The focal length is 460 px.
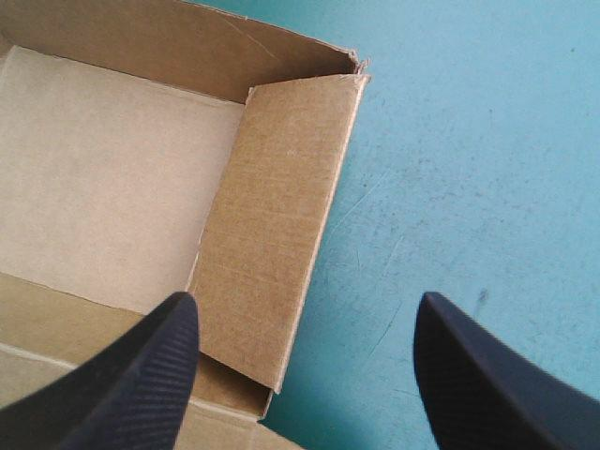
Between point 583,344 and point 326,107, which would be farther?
point 583,344

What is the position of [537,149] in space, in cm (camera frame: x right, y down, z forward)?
(18.7, -4.2, 36.7)

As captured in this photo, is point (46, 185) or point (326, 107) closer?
point (326, 107)

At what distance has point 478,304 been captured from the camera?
34.5cm

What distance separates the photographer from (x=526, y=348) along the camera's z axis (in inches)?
13.34

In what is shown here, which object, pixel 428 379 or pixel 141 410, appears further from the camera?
pixel 428 379

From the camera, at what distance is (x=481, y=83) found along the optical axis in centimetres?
37.9

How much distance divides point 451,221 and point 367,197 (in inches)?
2.60

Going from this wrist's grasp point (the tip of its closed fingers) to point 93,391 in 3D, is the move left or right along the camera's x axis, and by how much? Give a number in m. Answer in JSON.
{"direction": "left", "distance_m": 0.034}

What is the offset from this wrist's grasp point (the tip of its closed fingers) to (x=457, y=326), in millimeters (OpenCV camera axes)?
(32, -6, -24)

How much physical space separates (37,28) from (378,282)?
0.309m

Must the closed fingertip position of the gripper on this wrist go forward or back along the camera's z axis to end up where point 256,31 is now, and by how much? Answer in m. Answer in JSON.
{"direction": "forward", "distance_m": 0.143}

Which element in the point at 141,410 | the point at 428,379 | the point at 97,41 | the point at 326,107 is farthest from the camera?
the point at 97,41

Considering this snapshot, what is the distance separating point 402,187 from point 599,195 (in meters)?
0.150

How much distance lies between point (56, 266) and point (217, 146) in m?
0.149

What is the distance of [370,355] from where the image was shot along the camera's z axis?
339mm

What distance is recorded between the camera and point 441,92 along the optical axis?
0.378 m

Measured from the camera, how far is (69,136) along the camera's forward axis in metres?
0.365

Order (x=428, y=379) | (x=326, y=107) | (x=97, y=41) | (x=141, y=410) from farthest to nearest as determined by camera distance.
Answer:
(x=97, y=41)
(x=326, y=107)
(x=428, y=379)
(x=141, y=410)

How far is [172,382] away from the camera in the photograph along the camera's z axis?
101mm

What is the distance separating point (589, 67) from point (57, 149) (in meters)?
0.429

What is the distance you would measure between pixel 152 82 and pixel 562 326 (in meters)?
0.364

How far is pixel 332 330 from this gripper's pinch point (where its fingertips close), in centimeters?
23.0

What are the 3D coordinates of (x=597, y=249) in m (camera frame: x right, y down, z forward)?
(0.224, 0.035, 0.352)

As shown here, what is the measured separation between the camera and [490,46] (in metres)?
0.385

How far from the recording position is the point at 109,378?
0.079 metres

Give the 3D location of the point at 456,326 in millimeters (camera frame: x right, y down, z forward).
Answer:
(33, 26, 99)
